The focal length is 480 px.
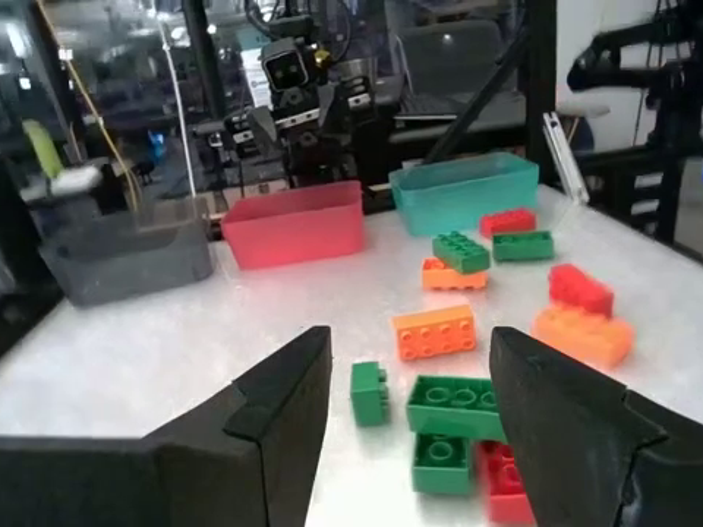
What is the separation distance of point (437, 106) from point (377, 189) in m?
0.311

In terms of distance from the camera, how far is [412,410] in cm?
27.6

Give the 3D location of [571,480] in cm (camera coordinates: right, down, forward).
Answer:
(3.3, 3.2, 6.9)

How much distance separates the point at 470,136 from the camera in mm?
925

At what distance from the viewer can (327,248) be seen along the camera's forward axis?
615 mm

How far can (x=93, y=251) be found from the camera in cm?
69.5

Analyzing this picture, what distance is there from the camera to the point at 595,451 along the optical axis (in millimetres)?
63

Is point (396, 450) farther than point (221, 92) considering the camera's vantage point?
No

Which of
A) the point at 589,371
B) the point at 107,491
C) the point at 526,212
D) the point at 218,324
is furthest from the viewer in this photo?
the point at 526,212

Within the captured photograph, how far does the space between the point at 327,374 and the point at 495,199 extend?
565 mm

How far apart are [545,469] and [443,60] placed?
5.642 feet

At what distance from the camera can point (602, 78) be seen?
2.478 feet

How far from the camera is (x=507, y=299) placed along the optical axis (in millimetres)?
456

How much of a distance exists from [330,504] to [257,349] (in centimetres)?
19.6

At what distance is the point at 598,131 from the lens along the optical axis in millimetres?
794

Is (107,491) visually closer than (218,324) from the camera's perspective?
Yes

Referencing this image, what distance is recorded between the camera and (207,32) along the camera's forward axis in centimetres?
106.6

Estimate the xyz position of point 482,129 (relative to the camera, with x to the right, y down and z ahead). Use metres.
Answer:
(0.258, -0.263, 0.933)

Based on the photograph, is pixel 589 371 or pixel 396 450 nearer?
pixel 589 371

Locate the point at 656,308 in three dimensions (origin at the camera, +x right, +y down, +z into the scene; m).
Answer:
(0.261, 0.038, 0.401)

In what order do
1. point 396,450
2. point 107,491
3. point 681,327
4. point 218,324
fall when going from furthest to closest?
1. point 218,324
2. point 681,327
3. point 396,450
4. point 107,491

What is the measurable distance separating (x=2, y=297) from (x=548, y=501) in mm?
697
